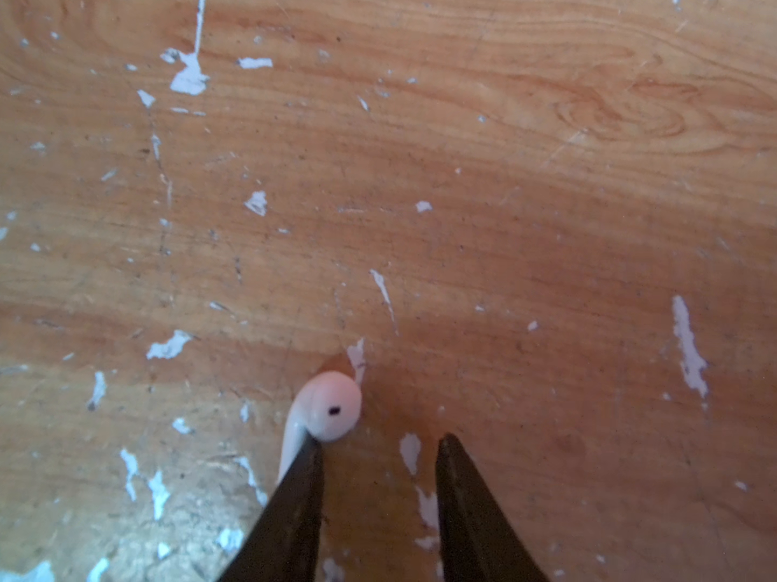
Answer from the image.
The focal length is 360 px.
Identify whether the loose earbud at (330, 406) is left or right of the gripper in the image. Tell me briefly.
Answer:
For the loose earbud at (330, 406), it's left.
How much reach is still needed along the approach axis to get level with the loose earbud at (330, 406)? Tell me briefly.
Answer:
Looks like 0.007 m.
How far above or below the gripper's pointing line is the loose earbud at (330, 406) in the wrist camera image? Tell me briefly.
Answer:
Looks like 0.009 m up.
